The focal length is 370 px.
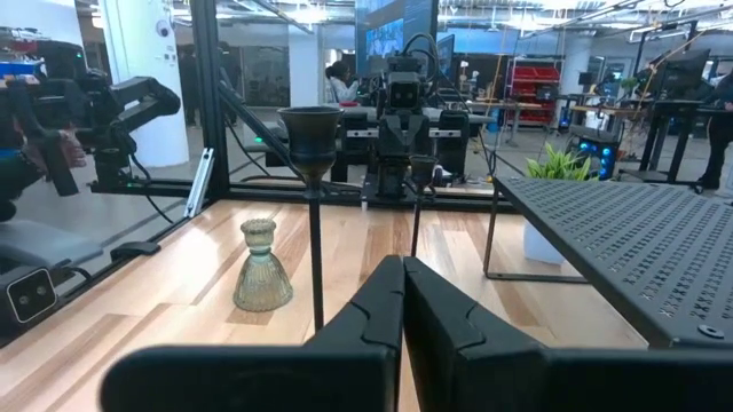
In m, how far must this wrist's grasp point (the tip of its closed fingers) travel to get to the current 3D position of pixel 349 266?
0.417

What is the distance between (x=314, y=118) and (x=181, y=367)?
15.3cm

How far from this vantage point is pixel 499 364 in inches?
1.73

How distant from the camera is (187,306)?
0.413 metres

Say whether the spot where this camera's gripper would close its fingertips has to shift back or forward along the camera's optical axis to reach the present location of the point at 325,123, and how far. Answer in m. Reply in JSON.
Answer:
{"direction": "forward", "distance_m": 0.069}

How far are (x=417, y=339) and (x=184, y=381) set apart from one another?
5.6cm

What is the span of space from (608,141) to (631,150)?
53.2cm

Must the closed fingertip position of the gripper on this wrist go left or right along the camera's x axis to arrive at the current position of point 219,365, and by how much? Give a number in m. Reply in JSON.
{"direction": "left", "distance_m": 0.025}

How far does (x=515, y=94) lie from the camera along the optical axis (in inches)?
161.81

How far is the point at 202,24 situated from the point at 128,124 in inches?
9.42

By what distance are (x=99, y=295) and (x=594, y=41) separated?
4.857m

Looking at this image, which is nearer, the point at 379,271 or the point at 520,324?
the point at 379,271

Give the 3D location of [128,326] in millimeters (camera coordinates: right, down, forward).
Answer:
(-240, 119, 374)

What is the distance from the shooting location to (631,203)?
1.234 ft

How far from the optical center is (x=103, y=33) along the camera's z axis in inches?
121.42

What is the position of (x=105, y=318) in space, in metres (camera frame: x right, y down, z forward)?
(-0.270, 0.114, 0.384)

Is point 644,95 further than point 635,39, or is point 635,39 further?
point 635,39

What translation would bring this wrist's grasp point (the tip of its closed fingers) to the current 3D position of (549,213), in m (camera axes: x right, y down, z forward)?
(0.154, -0.015, 0.228)

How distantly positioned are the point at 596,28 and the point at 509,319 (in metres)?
4.650

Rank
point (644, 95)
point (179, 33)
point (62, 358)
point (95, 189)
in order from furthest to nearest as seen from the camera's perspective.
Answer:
point (644, 95) > point (179, 33) > point (95, 189) > point (62, 358)

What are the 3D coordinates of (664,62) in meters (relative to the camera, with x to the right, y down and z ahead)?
(2.769, -1.366, 3.447)

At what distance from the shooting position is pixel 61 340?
352mm

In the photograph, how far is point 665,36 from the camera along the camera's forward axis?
3733 mm

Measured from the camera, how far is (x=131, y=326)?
14.73 inches

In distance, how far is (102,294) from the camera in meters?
0.427

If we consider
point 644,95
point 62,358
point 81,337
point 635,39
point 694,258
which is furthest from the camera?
point 635,39
